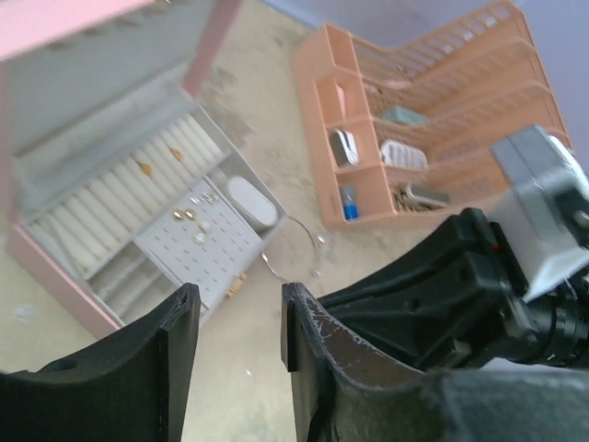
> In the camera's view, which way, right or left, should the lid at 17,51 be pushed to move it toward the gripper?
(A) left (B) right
(B)
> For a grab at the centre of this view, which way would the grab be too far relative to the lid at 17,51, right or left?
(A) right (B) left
(A)
